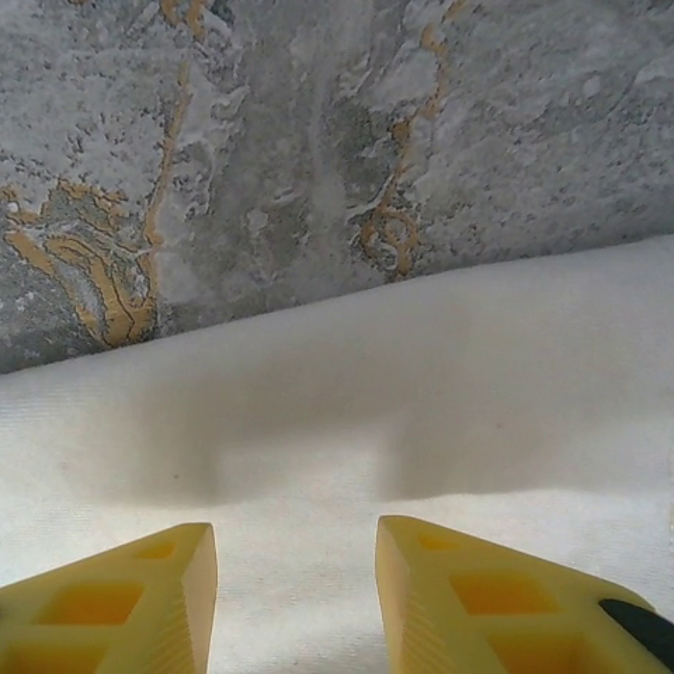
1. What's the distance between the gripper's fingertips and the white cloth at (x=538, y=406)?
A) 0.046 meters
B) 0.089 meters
A
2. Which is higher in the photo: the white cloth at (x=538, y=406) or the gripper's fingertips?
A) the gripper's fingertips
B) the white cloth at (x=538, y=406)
B
